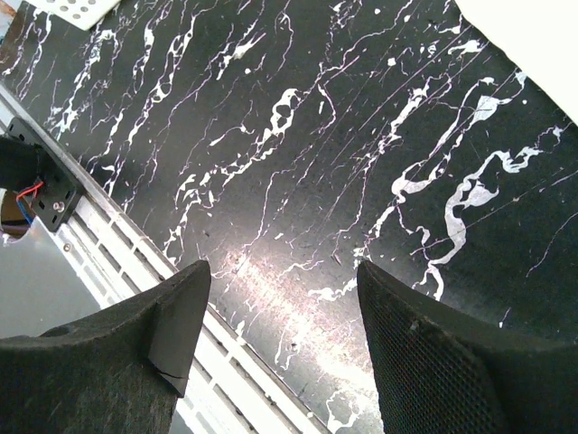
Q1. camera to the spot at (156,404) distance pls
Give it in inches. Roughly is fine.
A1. 3in

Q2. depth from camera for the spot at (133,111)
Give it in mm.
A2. 403mm

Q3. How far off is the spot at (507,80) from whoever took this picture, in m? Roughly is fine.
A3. 0.24m

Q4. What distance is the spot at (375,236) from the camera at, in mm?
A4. 266mm

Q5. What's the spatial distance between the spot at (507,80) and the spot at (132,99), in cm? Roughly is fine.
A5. 37cm

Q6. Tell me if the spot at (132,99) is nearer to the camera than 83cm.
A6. yes

